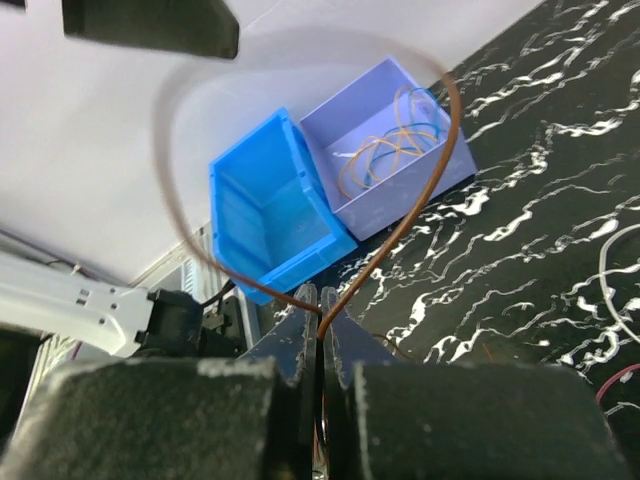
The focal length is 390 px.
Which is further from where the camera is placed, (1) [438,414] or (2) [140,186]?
(2) [140,186]

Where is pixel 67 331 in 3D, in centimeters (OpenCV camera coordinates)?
(-24.3, 8.3, 36.7)

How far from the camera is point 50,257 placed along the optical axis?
0.696 metres

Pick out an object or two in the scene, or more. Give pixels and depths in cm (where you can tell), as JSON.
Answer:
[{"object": "thin brown cable", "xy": [400, 225]}, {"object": "lilac bin", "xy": [392, 140], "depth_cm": 57.3}]

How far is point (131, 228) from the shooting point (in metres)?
0.717

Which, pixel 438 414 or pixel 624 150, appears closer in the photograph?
pixel 438 414

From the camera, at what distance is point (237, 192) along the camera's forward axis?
24.72 inches

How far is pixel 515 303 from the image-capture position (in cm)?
36.8

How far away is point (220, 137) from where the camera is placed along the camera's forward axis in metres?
0.640

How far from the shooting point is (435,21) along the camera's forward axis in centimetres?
59.7

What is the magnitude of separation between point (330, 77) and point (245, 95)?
136 mm

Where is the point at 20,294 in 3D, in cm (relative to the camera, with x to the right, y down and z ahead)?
(-26.8, 4.4, 34.1)

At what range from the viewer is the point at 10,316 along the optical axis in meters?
0.341

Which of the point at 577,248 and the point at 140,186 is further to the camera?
the point at 140,186

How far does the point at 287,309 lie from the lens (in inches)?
4.59

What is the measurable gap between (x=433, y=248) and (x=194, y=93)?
1.363 feet

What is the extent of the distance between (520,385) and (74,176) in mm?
733

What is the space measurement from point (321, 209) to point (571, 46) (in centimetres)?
37.8
